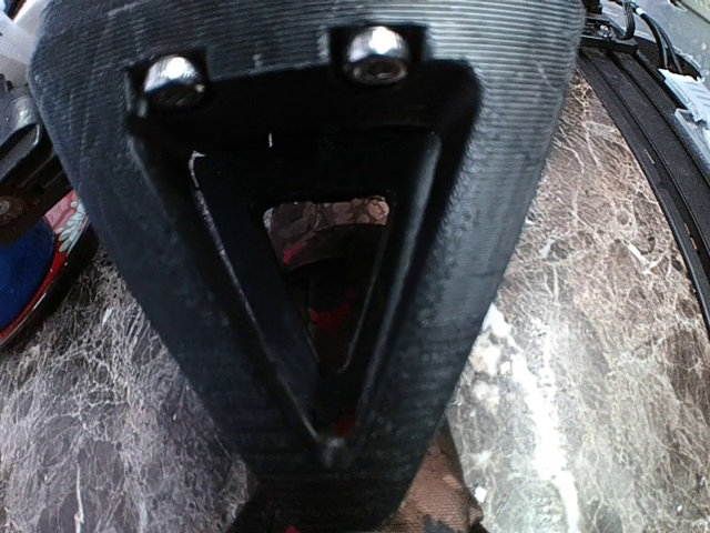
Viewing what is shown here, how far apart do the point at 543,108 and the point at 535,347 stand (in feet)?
0.333

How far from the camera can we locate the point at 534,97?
0.108 ft

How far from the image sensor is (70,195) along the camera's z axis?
201 millimetres

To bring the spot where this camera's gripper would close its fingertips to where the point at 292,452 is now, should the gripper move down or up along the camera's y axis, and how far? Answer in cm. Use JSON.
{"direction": "up", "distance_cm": 3.0}

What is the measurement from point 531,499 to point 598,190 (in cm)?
13.5

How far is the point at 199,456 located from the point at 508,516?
99mm

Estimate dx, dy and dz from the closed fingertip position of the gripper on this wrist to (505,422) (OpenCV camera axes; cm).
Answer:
(4.6, -0.7, 1.0)

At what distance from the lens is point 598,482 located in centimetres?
8.5

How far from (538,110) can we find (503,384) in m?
0.098

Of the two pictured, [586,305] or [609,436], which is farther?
[586,305]

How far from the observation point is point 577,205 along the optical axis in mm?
145

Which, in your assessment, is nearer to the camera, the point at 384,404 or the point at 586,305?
the point at 384,404

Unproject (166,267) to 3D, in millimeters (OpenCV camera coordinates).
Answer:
(-19, 0, 38)

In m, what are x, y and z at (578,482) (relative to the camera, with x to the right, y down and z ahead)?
(0.070, 0.064, 0.087)

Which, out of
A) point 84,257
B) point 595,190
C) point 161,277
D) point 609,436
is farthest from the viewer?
point 84,257

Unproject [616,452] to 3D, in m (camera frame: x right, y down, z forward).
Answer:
(0.085, 0.058, 0.088)

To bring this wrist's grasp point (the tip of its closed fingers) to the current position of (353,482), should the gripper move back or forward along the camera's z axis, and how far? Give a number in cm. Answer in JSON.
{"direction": "back", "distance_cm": 4.6}

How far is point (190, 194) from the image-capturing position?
45 millimetres

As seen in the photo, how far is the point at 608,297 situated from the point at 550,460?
2.55 inches

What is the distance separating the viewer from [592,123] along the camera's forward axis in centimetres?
17.6

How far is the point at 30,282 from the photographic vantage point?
0.148m

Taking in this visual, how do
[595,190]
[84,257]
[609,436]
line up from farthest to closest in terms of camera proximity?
[84,257], [595,190], [609,436]

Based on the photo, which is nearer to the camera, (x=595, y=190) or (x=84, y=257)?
(x=595, y=190)

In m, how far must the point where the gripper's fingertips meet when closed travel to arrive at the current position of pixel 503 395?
0.051

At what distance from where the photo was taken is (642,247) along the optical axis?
0.127 metres

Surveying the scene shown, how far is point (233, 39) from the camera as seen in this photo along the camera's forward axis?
0.032 meters
